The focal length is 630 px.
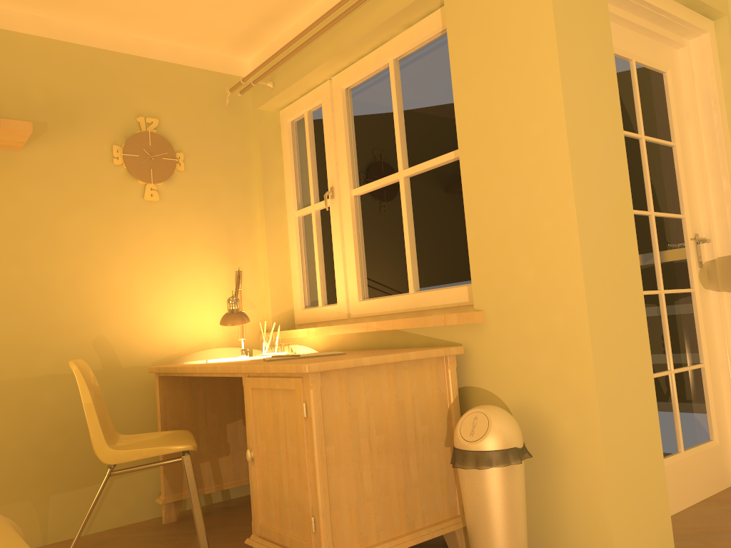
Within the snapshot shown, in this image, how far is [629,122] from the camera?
264 cm

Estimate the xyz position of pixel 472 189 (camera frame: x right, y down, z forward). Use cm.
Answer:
(39, -31, 230)

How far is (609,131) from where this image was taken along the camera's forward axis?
7.03 ft

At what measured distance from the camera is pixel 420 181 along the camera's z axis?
2.75 metres

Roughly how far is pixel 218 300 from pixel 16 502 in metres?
1.27

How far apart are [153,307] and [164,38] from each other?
1402 mm

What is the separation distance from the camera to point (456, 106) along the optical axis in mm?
2360

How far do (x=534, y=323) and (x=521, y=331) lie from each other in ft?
0.20

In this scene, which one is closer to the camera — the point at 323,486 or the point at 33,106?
the point at 323,486

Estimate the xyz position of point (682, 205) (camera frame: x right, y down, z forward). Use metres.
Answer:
(1.42, -0.31, 2.84)

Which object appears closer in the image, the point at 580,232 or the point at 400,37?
the point at 580,232

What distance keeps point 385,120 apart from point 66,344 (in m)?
1.78

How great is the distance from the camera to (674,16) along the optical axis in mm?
2702

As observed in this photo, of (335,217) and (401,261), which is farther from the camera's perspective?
(335,217)

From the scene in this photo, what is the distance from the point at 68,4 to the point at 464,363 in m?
2.40

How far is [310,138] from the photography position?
11.2 ft

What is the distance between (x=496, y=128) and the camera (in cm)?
221

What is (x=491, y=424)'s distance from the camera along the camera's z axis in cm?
192

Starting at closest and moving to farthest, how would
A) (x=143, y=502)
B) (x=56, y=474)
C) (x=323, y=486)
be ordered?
1. (x=323, y=486)
2. (x=56, y=474)
3. (x=143, y=502)

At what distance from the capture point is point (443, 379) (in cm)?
228

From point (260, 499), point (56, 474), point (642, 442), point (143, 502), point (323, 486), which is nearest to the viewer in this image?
point (323, 486)

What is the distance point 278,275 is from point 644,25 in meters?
2.16

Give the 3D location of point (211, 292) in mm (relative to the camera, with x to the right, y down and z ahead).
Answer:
(-810, 96, 3334)
